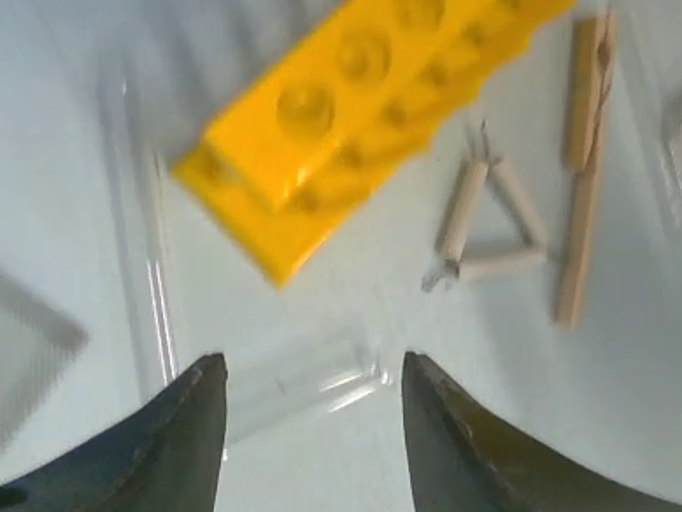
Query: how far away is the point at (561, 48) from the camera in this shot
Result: 401mm.
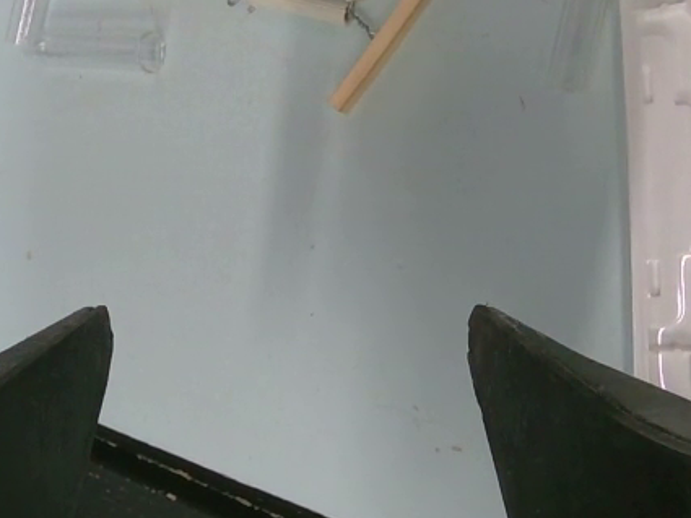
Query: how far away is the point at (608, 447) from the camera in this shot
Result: 87mm.
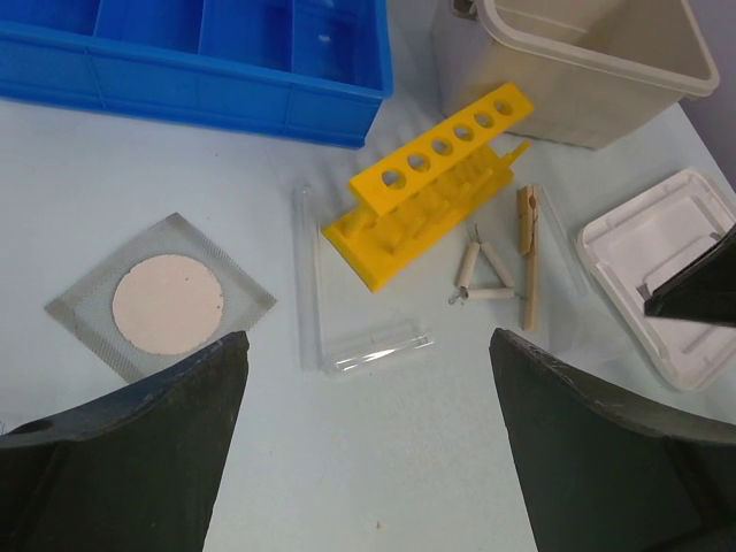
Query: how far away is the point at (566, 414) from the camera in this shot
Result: 94mm.
